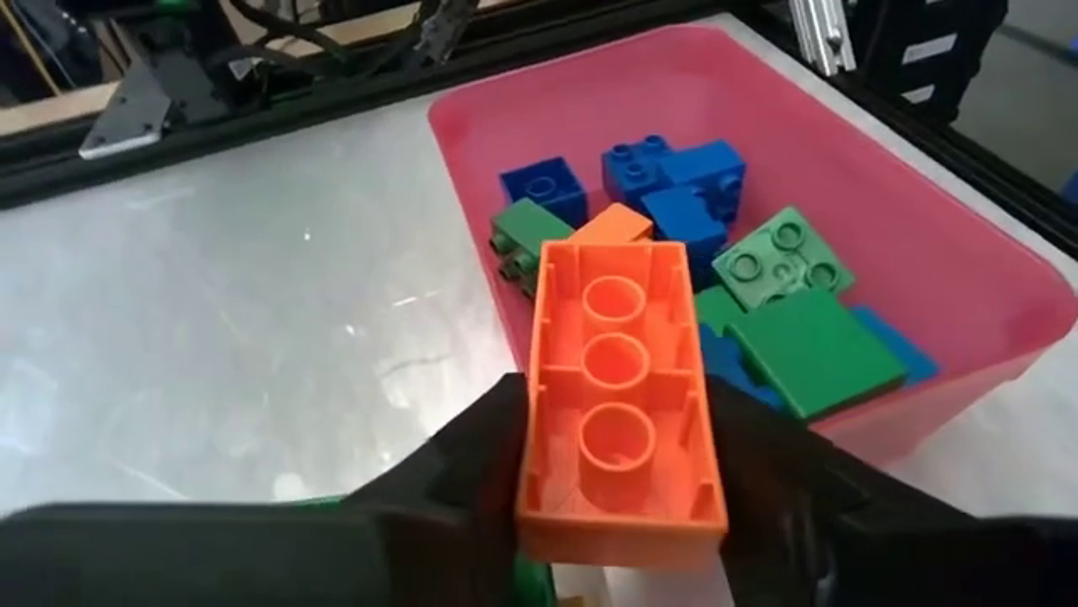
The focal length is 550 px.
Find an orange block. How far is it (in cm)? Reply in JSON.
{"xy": [615, 400], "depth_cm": 10.0}
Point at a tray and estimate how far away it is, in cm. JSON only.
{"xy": [944, 253], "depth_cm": 15.2}
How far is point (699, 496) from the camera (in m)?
0.085
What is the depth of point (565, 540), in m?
0.089
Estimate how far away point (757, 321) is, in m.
0.135
